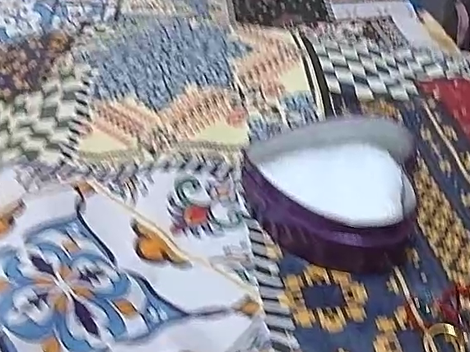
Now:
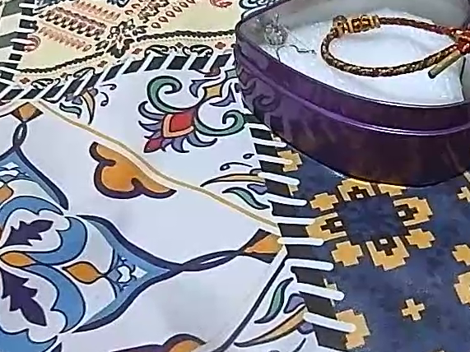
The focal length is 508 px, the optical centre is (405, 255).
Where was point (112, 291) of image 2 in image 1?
[144, 323]
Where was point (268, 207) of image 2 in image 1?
[254, 282]
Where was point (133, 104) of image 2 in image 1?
[165, 196]
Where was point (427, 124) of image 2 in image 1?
[367, 238]
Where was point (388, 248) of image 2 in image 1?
[332, 317]
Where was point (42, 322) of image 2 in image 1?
[96, 334]
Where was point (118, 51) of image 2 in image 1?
[154, 151]
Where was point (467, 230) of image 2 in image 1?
[389, 309]
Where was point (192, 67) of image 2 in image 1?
[209, 174]
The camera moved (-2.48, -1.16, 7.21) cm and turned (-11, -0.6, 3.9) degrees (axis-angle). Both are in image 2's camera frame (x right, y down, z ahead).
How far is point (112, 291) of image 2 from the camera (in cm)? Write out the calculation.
Match in image 1: (144, 323)
Lens distortion: too large to triangulate
Depth by eye ≈ 12.7 cm
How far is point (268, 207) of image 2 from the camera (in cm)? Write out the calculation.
Match in image 1: (254, 282)
Lens distortion: too large to triangulate
Depth by eye ≈ 16.2 cm
